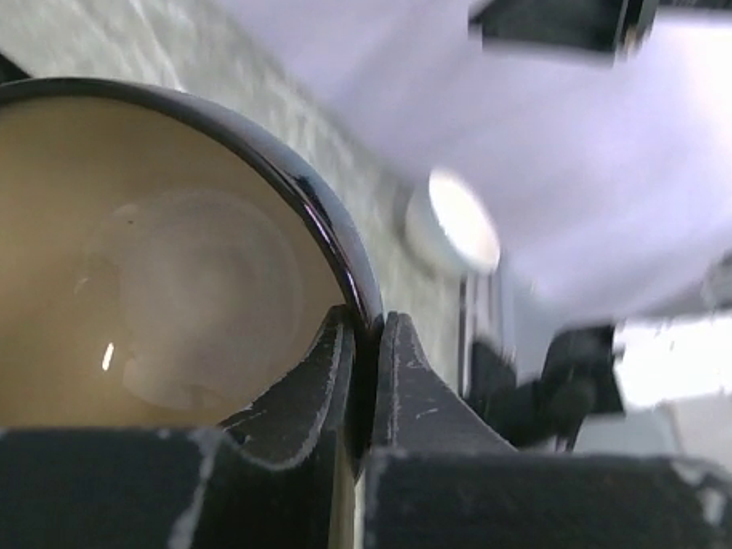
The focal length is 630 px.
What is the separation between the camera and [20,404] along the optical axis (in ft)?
0.560

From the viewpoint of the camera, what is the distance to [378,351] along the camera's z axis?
0.386ft

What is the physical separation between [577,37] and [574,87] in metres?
0.323

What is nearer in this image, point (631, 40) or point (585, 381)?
point (631, 40)

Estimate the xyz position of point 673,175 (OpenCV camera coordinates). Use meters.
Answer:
(0.374, -0.121, 0.735)

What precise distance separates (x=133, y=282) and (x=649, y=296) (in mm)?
837

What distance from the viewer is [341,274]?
0.130 metres

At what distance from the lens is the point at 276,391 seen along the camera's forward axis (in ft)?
0.316

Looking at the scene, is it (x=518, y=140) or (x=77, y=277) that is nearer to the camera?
(x=77, y=277)

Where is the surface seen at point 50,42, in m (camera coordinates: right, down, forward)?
(-0.223, -0.165, 0.449)

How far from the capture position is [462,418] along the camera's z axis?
0.085 meters

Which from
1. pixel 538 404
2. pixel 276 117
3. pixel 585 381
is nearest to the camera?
pixel 585 381

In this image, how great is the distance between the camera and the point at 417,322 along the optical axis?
617mm

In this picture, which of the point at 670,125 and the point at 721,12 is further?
the point at 670,125

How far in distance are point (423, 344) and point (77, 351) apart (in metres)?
0.452

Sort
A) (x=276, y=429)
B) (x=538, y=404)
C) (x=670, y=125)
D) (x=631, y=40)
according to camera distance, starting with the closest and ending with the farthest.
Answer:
(x=276, y=429)
(x=631, y=40)
(x=538, y=404)
(x=670, y=125)

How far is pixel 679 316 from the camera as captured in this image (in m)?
0.817

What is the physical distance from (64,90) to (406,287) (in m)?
0.516

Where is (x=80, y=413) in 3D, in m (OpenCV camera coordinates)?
(-0.080, 0.039, 0.183)

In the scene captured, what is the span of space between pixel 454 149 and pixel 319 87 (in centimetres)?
17.4

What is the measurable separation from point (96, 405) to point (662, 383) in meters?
0.451

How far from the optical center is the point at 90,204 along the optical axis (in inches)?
6.60

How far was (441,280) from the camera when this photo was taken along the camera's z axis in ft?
2.272
